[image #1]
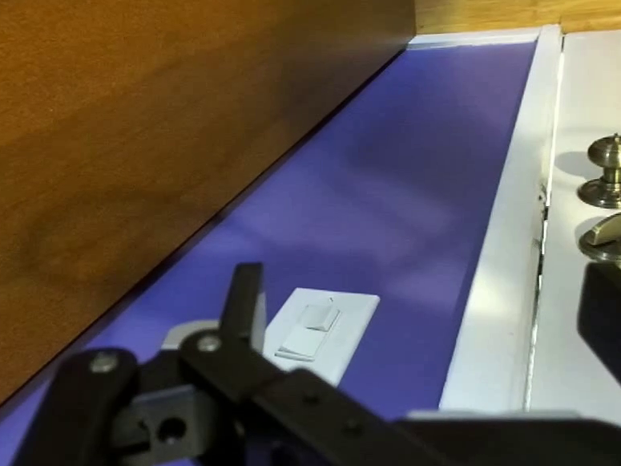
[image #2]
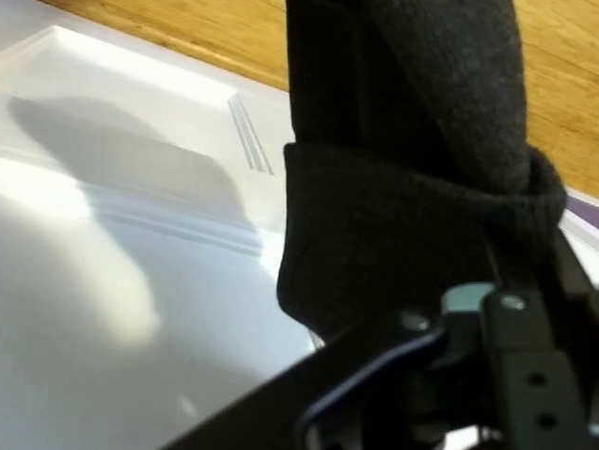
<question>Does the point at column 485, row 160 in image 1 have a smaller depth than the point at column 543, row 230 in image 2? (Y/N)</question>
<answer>N</answer>
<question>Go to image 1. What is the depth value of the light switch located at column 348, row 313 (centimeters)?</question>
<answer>49.0 cm</answer>
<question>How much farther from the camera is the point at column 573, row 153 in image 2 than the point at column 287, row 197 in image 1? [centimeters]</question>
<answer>87.3 cm</answer>
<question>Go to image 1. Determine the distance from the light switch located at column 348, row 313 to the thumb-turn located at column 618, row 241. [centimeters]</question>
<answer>24.9 cm</answer>
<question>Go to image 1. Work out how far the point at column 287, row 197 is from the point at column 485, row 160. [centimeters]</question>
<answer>25.3 cm</answer>
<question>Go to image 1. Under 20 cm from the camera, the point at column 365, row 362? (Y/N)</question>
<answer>N</answer>
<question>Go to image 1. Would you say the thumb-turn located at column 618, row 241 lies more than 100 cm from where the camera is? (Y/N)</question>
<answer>N</answer>
